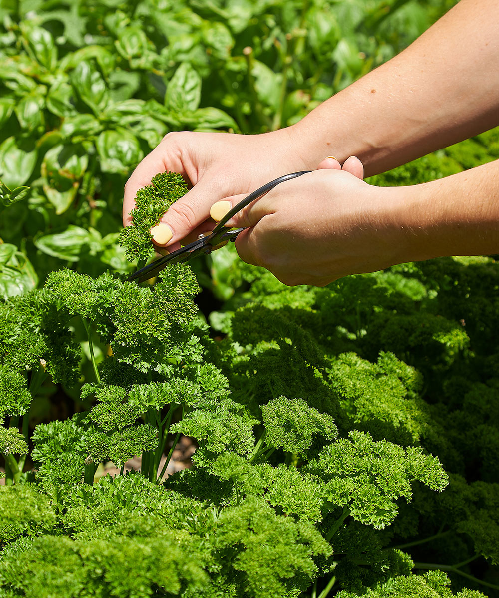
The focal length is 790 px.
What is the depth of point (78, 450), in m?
0.571
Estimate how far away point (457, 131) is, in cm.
67.2
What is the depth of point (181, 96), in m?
0.896
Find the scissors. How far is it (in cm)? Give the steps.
Position in the image: (213, 236)
Edges: (137, 281), (310, 170)
Size in pixels = √((310 − 137)² + (281 − 170)²) = 206 px
Real size ≈ 15.5 cm
Depth = focal length × real size / size in pixels = 790 × 15.5 / 206 = 59.4 cm
